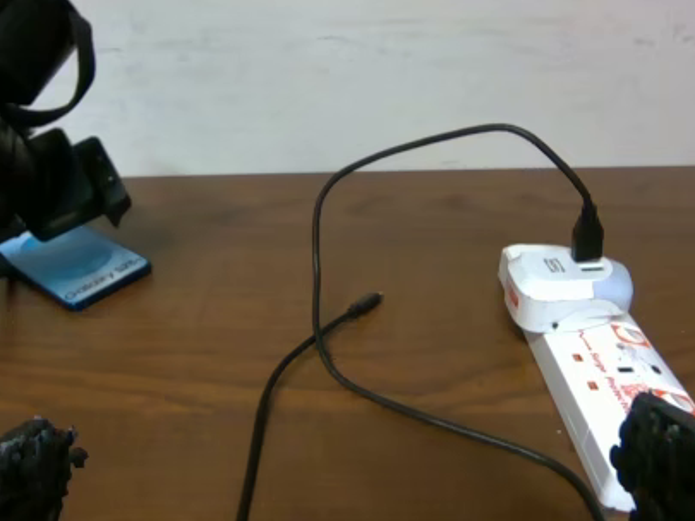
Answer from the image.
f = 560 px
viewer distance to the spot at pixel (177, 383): 34.2cm
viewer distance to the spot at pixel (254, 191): 57.2cm
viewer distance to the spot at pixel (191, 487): 28.0cm
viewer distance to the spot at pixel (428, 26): 53.4cm
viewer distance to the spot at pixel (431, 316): 39.2cm
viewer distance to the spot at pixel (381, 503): 27.1cm
